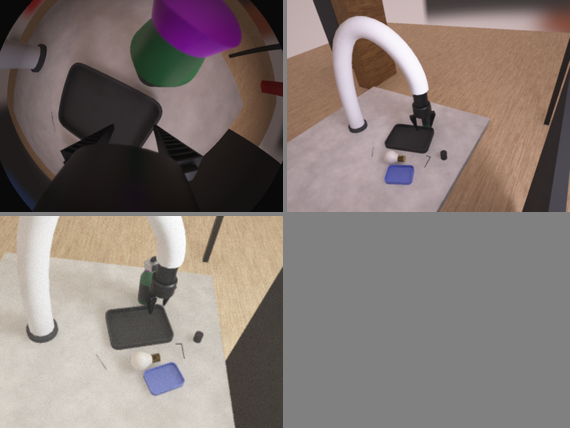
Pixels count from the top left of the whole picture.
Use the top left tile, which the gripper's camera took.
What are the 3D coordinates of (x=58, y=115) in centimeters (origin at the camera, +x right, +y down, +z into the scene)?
(-18.7, 2.2, 15.5)

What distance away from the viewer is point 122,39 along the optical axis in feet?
0.47

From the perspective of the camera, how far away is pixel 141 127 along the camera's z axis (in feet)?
0.57

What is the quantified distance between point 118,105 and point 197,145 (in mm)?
205

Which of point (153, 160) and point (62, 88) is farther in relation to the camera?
point (62, 88)

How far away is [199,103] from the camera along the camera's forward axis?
16.7cm

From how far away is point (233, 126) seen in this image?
1006 mm

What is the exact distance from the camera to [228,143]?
1.000 ft

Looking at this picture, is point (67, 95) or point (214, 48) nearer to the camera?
point (214, 48)

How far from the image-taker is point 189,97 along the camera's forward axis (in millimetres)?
165

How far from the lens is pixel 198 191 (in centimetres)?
24.5

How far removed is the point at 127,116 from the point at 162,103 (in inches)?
2.71

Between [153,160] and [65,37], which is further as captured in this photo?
[65,37]

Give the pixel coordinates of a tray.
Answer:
[106,107]

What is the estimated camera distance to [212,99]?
6.48 inches

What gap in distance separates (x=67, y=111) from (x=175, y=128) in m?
0.24

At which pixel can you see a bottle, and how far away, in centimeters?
[183, 37], 1.8 centimeters

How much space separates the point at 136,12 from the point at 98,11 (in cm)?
9.4

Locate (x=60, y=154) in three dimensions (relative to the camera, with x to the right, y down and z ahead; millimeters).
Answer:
(-275, 163, 203)
